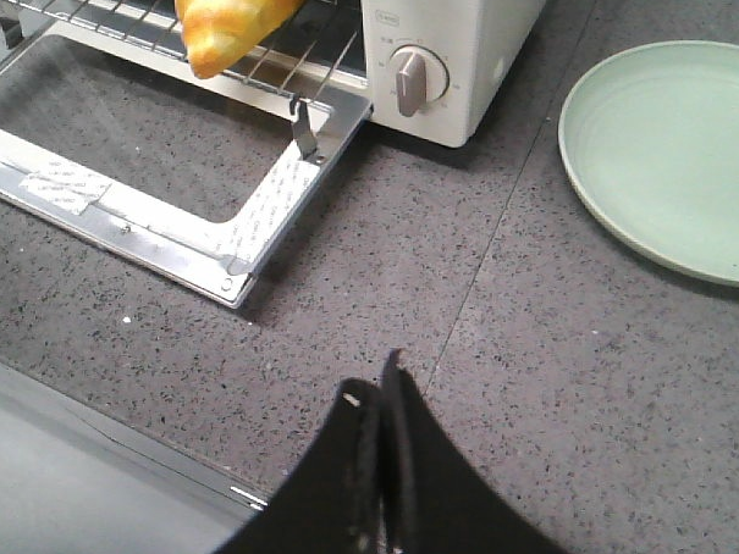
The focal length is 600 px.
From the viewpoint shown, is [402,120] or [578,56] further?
[578,56]

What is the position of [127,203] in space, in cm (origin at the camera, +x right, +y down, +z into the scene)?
(-14.4, -4.4, 35.9)

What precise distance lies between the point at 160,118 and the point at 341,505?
1.385ft

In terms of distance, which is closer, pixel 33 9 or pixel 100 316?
pixel 100 316

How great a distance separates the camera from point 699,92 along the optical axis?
0.419m

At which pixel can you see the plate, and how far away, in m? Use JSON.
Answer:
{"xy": [671, 151], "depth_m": 0.398}

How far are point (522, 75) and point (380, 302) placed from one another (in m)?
0.220

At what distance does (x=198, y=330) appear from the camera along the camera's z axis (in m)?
0.351

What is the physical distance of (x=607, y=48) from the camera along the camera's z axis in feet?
1.513

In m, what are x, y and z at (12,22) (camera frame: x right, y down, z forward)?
(-0.263, -0.188, 0.440)

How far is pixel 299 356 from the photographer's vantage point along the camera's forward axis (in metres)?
0.339

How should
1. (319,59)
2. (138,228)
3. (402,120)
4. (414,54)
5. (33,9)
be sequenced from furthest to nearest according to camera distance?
(33,9) > (319,59) > (402,120) > (138,228) > (414,54)

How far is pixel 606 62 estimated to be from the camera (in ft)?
1.342

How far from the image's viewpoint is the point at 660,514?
0.951 ft

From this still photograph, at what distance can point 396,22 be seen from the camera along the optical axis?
1.040 feet

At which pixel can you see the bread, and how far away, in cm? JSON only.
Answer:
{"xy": [229, 15], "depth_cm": 33.3}

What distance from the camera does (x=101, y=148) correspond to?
42.7cm

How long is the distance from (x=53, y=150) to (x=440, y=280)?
0.953ft

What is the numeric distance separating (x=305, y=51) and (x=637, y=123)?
23.1cm
